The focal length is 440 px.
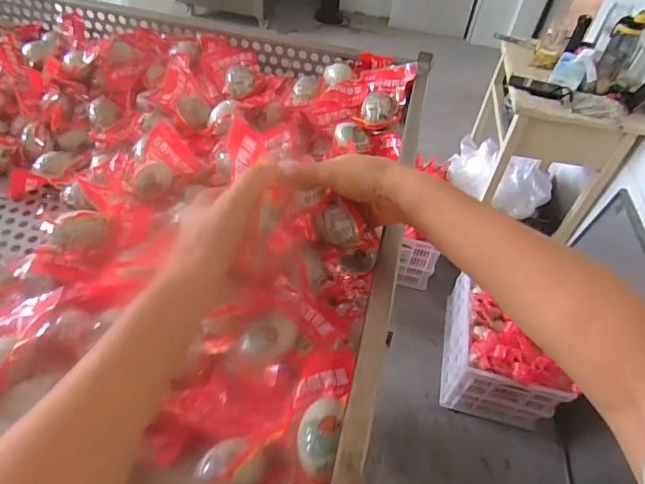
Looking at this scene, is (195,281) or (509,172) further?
(509,172)

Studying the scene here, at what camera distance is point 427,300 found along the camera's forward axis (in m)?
1.75

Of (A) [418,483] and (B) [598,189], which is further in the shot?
(B) [598,189]

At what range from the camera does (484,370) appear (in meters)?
1.21

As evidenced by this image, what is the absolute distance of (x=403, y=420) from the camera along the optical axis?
1398mm

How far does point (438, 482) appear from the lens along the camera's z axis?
1.24 m

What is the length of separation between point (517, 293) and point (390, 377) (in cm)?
123.2

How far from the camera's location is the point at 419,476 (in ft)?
4.08

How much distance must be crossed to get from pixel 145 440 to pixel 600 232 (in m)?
1.56

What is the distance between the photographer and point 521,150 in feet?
4.79

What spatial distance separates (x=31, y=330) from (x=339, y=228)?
28.3 cm

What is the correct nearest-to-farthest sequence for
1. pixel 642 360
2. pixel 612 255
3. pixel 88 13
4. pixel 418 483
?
pixel 642 360 → pixel 88 13 → pixel 418 483 → pixel 612 255

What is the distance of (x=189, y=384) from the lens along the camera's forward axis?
0.38 m

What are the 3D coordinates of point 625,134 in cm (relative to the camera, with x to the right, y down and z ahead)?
(92.7, -32.9, 133.6)

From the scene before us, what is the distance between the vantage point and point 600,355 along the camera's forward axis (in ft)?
0.82

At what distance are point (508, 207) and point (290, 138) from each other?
1.16m

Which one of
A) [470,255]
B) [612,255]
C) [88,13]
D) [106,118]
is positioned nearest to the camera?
[470,255]

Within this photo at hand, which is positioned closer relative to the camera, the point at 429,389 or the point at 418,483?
the point at 418,483

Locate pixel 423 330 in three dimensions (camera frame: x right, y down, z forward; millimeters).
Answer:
(406, 357, 1763)

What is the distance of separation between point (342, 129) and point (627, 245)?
114.3cm

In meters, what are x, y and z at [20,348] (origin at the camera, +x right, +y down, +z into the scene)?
(-0.252, 0.089, 0.365)

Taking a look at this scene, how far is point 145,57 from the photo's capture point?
0.73m
